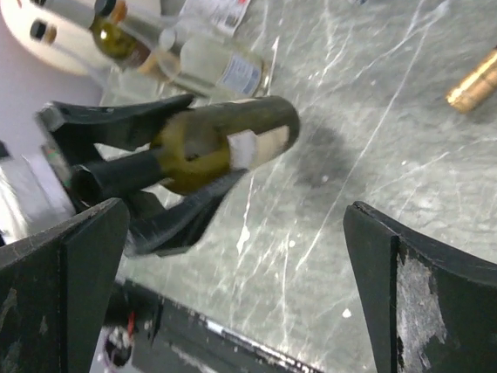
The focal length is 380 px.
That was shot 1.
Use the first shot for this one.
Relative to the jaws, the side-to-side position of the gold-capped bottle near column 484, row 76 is 225 mm to the right.
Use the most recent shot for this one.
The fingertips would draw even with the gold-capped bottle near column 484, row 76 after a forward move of 208 mm.
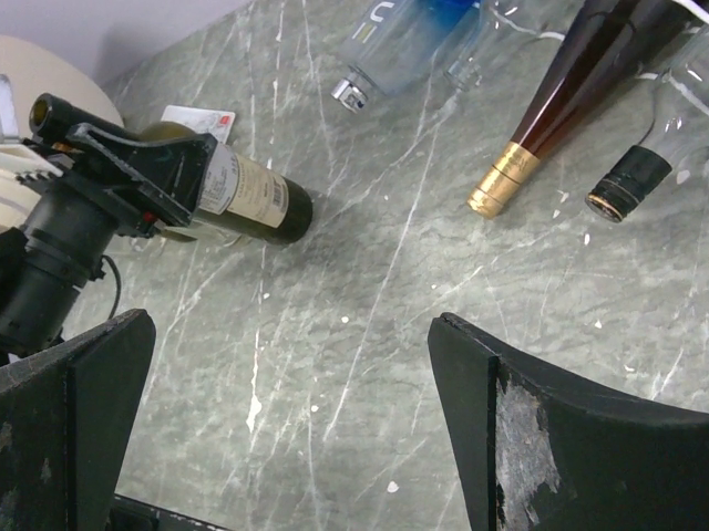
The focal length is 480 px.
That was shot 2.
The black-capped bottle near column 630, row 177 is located 285 mm from the end effector's fingertips.
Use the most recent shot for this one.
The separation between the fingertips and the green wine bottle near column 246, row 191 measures 317 mm.
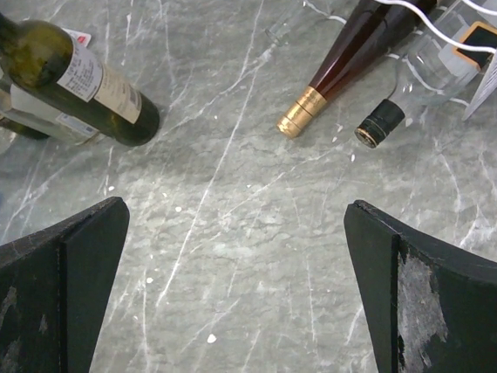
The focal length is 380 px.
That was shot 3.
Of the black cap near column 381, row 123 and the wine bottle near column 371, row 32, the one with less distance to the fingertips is the black cap.
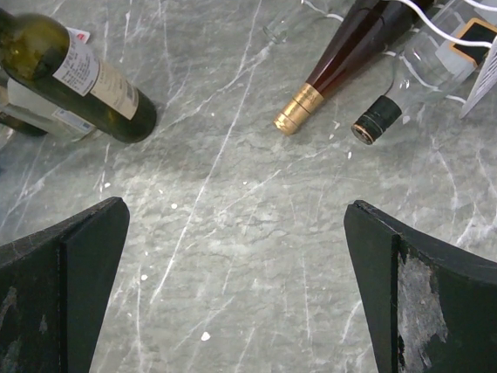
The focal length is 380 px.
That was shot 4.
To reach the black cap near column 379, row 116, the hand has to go right.
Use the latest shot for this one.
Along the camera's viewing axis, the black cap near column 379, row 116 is 385 mm out.
